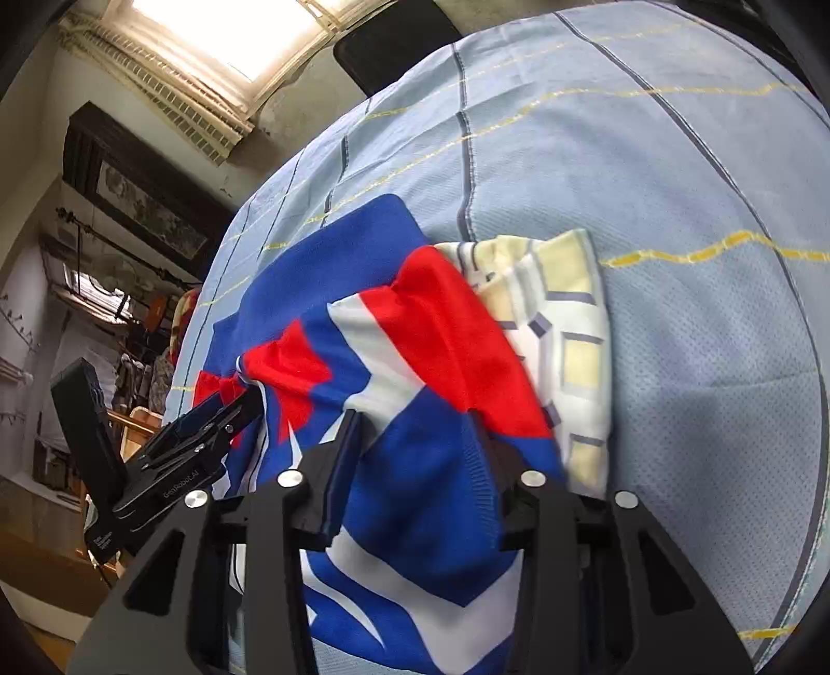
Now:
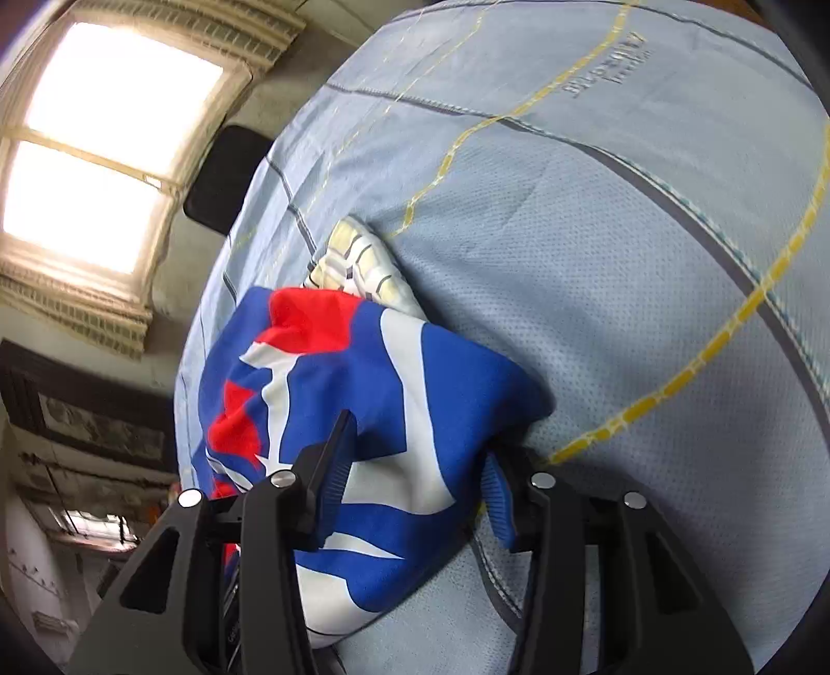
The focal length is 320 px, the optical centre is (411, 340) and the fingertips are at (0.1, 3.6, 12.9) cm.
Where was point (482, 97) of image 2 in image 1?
[757, 188]
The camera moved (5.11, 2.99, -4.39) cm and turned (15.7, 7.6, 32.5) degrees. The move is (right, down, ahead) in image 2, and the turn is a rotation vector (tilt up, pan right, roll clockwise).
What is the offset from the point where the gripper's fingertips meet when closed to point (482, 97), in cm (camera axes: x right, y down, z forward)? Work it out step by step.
Match in image 1: (757, 188)
Lens distortion: too large to triangulate
Estimated depth: about 15.5 cm
Right of the camera: about 4.5 cm
Down from the camera: about -15.3 cm
From the fingertips = (right, down, depth) - fingertips = (4.5, -15.3, 15.5) - (0.1, 3.6, 12.9) = (4.4, -18.9, 2.6) cm
Would the fingertips close on that exact spot? no
